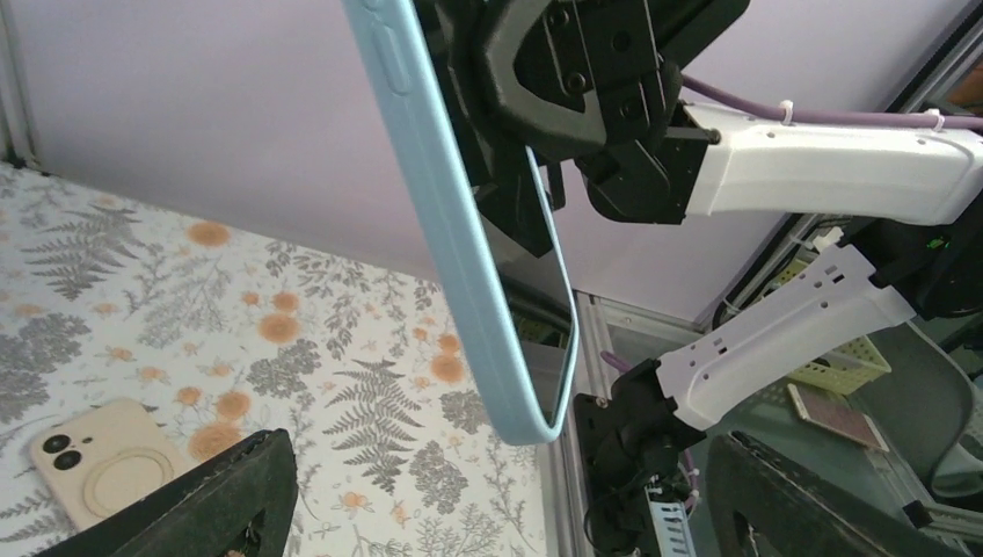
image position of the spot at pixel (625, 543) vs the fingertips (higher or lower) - lower
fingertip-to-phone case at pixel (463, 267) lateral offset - 0.008 m to the left
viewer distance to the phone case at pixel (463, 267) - 0.100 m
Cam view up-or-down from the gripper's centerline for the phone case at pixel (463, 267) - up
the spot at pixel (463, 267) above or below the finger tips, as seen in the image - above
